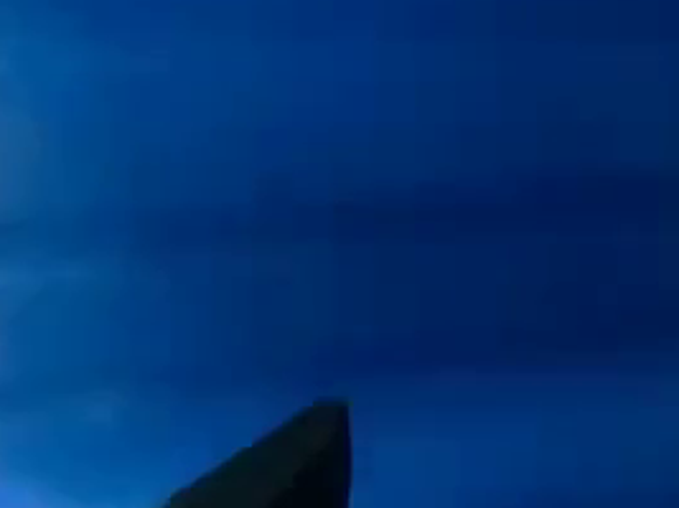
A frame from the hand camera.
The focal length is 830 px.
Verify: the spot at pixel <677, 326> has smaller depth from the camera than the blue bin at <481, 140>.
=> no
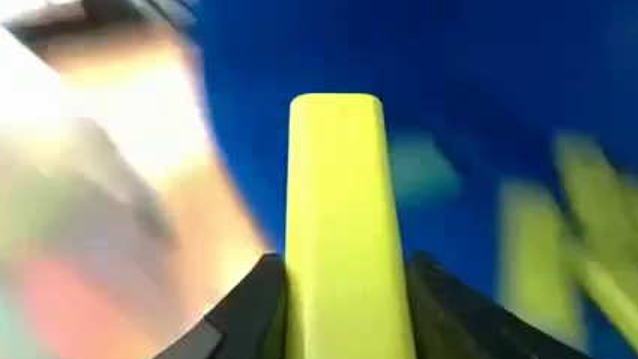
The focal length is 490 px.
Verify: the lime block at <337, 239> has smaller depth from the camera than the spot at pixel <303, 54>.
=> yes
